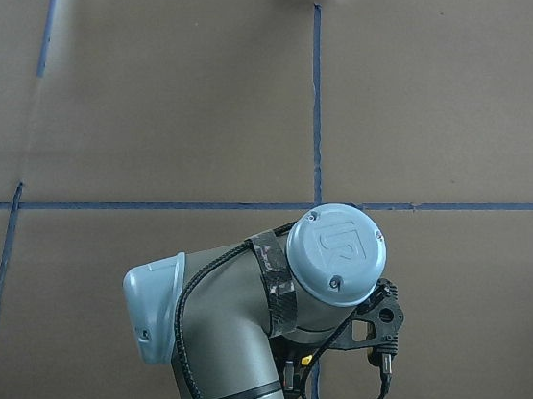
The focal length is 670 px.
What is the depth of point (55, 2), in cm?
101.9
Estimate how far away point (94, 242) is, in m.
0.883
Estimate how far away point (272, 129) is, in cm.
94.1
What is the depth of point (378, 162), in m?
0.928
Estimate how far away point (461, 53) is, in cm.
98.7
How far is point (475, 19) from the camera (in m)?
1.019
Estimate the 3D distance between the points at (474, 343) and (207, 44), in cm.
58.1
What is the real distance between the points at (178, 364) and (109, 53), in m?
0.666
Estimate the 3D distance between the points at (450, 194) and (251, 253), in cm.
46.9
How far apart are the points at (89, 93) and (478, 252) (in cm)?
59.1
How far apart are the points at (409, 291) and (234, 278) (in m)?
0.405
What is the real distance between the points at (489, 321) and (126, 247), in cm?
47.7
